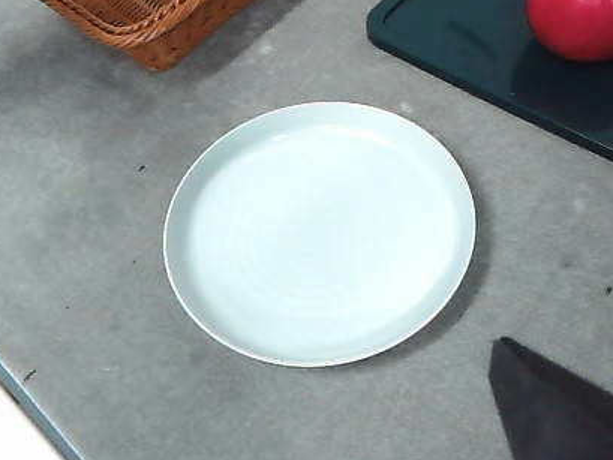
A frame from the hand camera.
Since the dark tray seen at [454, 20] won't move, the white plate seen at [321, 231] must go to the right in the image to meet it.
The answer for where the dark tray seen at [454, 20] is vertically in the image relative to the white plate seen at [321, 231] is up.
